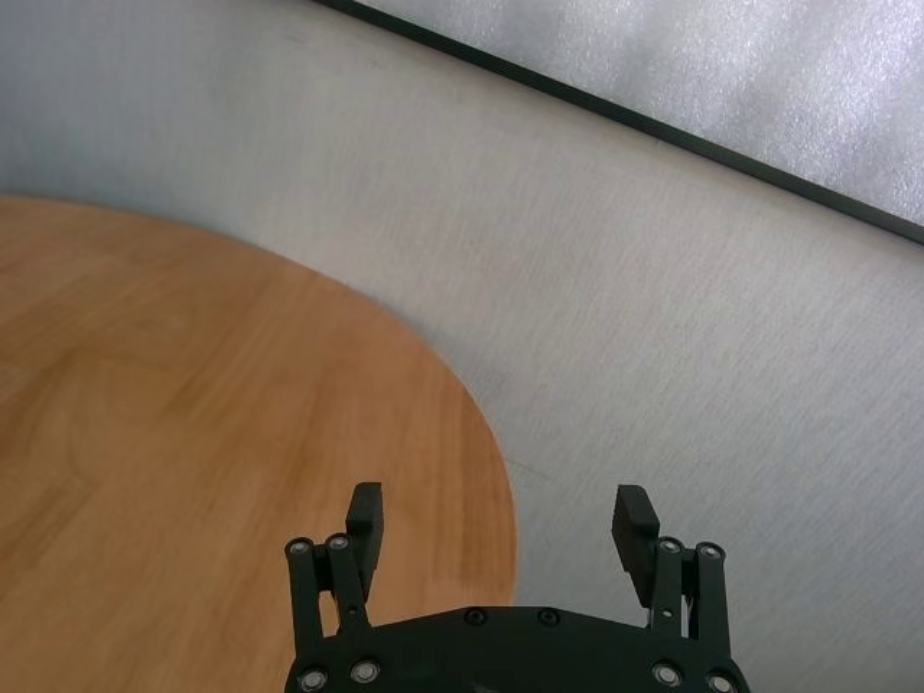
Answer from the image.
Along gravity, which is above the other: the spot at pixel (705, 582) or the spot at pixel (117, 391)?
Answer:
spot at pixel (705, 582)
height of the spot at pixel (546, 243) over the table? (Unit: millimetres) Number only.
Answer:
119
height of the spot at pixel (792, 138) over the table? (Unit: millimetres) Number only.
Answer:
271
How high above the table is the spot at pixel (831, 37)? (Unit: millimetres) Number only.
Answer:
336
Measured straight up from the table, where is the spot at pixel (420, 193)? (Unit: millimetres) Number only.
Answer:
118
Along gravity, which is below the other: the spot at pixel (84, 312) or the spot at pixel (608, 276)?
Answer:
spot at pixel (84, 312)
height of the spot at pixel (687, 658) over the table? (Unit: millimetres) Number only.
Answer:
174
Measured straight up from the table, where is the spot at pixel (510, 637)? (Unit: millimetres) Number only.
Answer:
163
